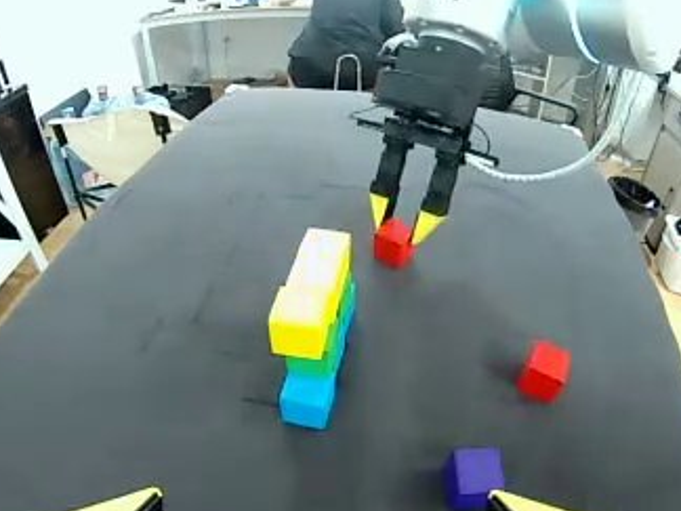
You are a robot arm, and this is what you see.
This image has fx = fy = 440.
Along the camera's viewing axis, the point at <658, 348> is 14 inches out.
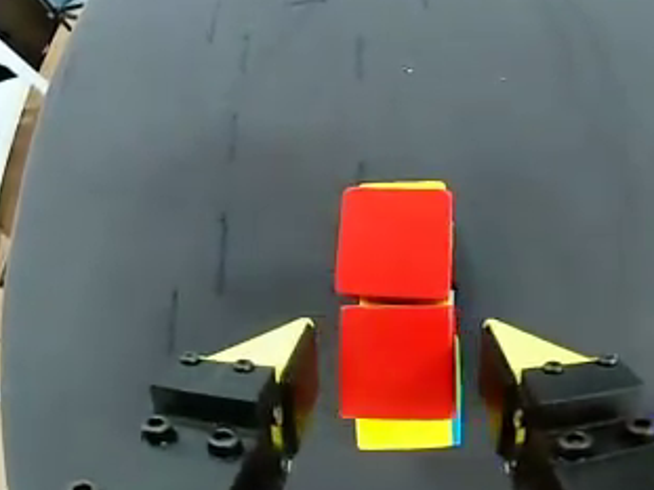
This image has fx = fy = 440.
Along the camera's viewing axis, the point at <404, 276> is 4 inches out.
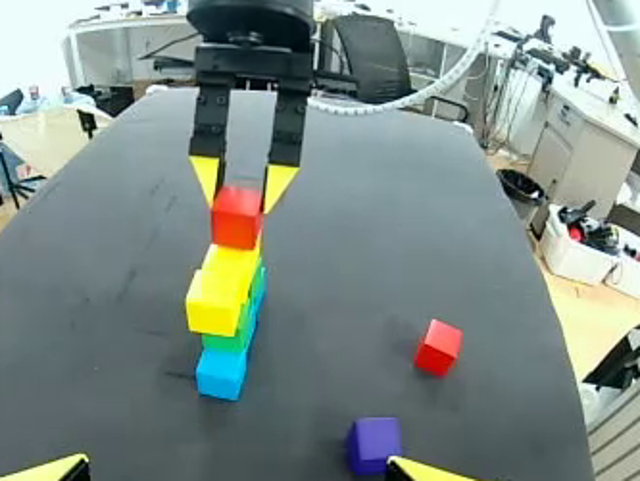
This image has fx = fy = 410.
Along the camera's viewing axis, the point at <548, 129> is 75 inches out.
